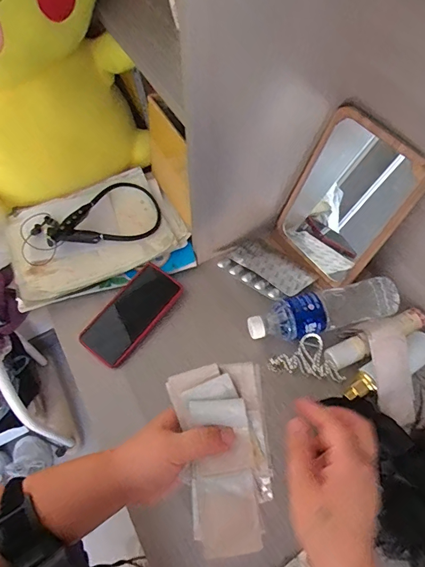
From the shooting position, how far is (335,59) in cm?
45.9

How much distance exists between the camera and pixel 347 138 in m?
0.629

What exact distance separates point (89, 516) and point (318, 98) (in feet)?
1.730

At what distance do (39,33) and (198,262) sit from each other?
367 millimetres

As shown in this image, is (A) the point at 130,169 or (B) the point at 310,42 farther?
(A) the point at 130,169

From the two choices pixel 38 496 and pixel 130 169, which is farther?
pixel 130 169

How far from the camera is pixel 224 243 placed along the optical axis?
2.158ft

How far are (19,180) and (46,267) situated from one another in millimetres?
175

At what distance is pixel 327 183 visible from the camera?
2.300 ft

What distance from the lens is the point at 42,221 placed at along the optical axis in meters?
0.639

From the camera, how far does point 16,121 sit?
0.571 metres

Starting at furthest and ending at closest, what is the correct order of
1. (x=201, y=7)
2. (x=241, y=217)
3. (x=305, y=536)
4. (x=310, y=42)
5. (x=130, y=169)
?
(x=130, y=169) > (x=241, y=217) > (x=310, y=42) > (x=201, y=7) > (x=305, y=536)

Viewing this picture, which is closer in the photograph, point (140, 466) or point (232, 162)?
point (140, 466)

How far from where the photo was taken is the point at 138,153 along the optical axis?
725 millimetres

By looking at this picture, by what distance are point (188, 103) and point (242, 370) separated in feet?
0.933

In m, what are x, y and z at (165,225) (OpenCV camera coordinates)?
(-0.079, -0.097, 0.660)

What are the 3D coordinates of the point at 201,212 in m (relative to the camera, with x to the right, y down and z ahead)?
(-0.017, -0.104, 0.578)

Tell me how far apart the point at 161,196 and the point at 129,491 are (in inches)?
19.18

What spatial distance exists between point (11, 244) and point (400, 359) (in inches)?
25.33

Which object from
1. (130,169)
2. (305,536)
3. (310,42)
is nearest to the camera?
(305,536)

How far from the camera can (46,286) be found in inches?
24.36

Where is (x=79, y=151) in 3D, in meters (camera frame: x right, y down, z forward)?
(-0.226, -0.224, 0.668)

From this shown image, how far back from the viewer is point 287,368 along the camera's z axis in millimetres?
573
